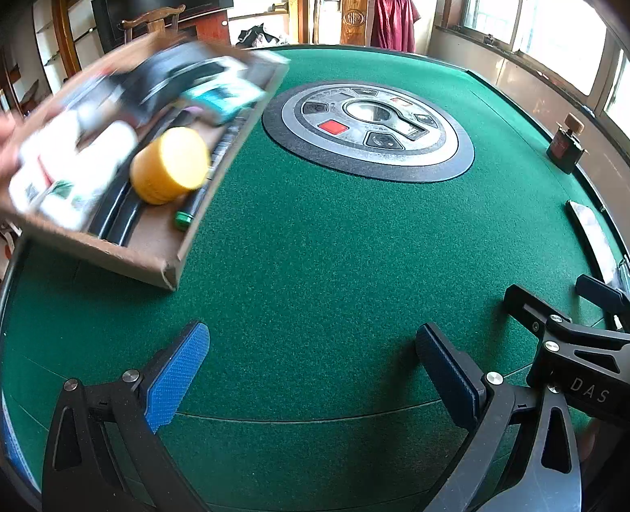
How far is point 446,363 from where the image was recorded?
7.9cm

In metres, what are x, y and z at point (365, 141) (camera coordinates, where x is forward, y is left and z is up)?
(0.200, -0.045, 0.101)

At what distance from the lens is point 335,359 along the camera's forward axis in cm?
10.8

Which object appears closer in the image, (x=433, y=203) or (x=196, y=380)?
(x=196, y=380)

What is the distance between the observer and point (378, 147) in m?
0.196

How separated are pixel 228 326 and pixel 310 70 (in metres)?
0.394

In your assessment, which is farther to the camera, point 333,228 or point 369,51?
point 369,51

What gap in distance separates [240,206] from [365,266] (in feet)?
0.290

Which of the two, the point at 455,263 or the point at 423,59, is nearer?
the point at 455,263

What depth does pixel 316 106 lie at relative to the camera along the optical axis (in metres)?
0.237

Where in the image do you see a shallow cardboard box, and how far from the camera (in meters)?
(170, 273), 0.108 meters

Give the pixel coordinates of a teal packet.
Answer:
[222, 101]

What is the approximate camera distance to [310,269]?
0.133m

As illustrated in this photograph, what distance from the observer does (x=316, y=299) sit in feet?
0.408

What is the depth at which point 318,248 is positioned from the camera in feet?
0.461

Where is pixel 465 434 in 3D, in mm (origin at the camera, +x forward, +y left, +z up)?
(84, -75, -88)

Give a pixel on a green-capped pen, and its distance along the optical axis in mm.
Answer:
(182, 220), 133 mm

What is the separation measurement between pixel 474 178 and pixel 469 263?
0.099 meters

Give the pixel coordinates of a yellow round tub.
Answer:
(170, 169)

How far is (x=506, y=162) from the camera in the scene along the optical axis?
0.677 feet

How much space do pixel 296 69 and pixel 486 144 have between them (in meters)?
0.306
